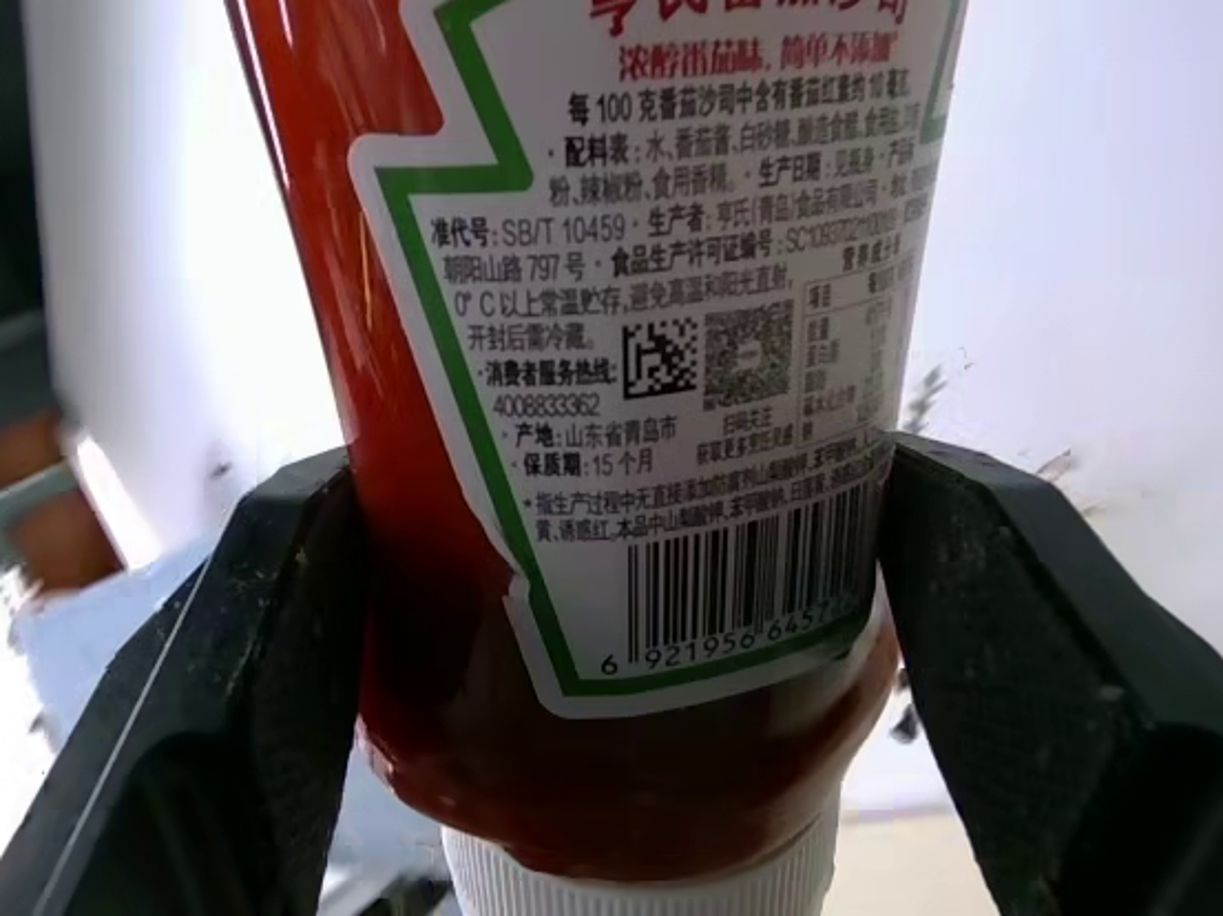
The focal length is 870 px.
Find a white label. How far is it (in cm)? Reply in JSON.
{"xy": [651, 242], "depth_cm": 6.1}
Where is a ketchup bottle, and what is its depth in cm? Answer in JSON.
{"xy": [607, 109], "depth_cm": 5.8}
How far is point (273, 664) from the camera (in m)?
0.064
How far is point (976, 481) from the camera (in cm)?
7.6
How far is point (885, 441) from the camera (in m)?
0.078
